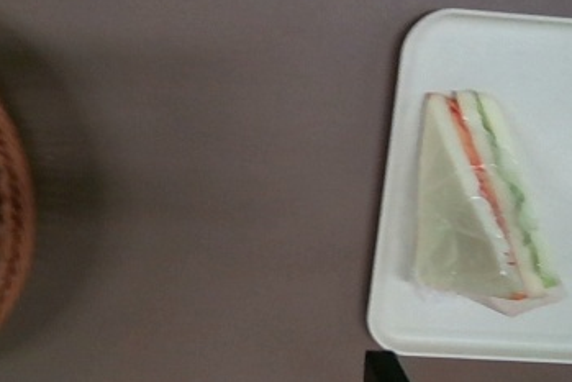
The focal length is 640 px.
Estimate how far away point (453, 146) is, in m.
0.45
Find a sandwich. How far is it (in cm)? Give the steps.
Location: (482, 197)
Endpoints: (416, 223), (524, 185)
Apparent span = sqrt((524 - 416)**2 + (223 - 185)**2) = 114 px
Physical span ~ 8.0 cm
Depth = focal length * physical span / apparent span = 640 * 8.0 / 114 = 44.9 cm
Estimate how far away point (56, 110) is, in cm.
45.2
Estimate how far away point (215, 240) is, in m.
0.48
